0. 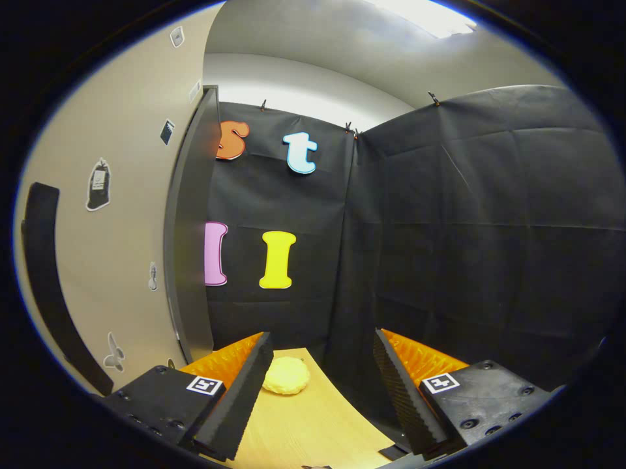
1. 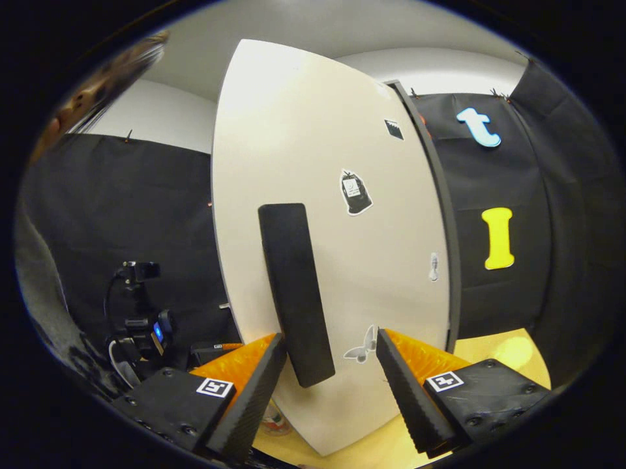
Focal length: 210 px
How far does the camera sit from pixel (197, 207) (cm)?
115
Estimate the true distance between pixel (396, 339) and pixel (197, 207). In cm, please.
132
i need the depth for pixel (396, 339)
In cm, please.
12
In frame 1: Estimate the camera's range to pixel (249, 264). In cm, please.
13
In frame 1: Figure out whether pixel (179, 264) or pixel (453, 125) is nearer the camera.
pixel (453, 125)
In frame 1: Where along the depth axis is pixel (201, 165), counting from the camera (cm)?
122
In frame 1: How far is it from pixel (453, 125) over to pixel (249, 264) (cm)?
110
